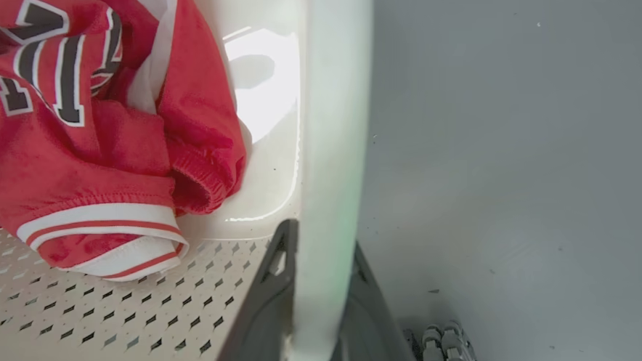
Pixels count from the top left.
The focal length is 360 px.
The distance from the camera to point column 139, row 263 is 0.20 m.
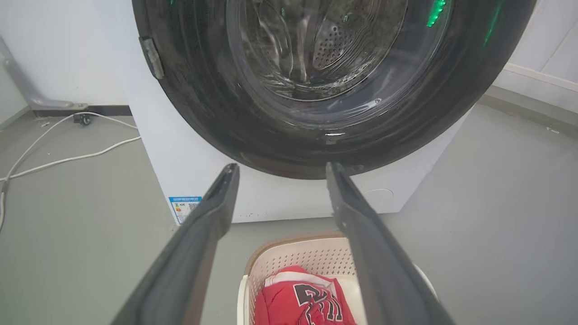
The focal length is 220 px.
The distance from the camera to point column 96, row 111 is 0.99 m.
